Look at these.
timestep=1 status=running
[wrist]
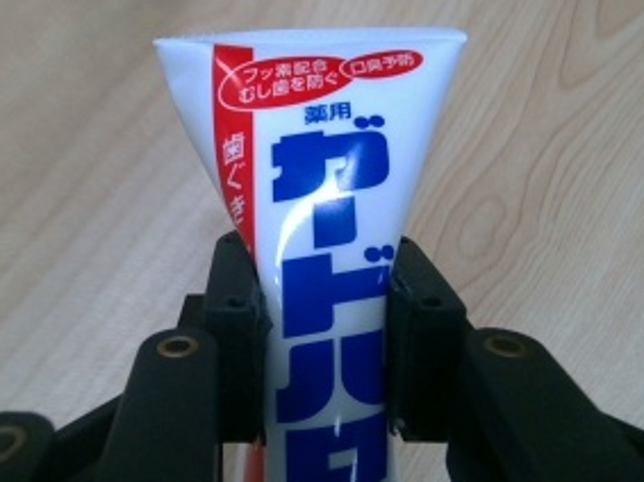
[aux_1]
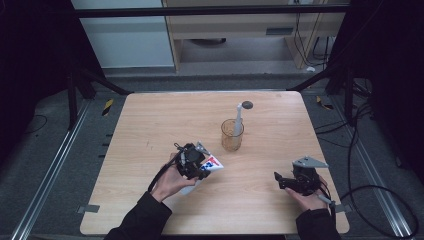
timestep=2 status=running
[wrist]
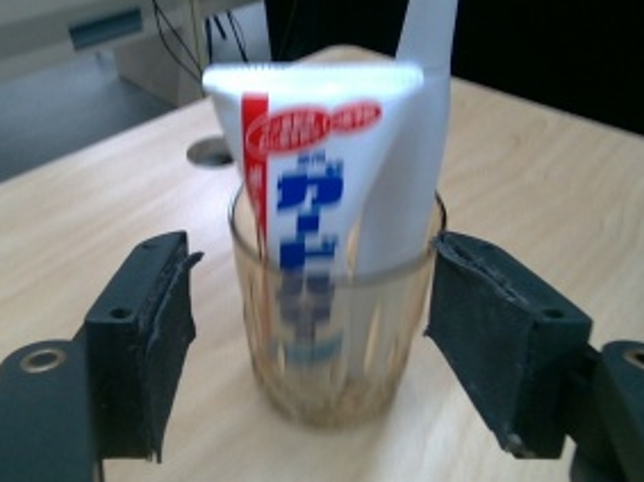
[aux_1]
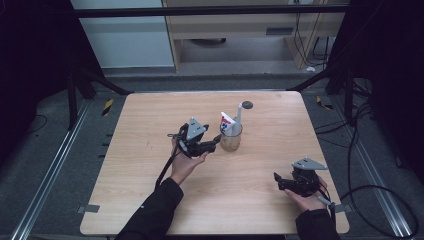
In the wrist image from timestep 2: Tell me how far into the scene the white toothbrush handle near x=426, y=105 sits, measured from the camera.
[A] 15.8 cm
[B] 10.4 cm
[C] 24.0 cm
A
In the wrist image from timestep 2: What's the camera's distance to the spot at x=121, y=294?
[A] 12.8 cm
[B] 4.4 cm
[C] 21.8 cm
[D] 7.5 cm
D
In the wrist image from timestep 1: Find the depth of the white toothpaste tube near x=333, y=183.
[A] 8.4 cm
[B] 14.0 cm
A
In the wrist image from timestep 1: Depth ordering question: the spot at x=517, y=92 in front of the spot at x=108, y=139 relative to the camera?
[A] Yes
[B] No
B
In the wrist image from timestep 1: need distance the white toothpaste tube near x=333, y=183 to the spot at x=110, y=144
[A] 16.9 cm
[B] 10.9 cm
B
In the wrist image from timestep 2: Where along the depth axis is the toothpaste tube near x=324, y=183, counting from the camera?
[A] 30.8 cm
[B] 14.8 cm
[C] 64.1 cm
B
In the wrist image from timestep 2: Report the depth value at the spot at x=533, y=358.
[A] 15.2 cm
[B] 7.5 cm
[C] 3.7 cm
B
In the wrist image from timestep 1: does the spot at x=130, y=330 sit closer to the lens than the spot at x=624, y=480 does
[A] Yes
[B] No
B
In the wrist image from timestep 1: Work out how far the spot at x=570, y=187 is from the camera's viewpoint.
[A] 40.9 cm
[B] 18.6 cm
B
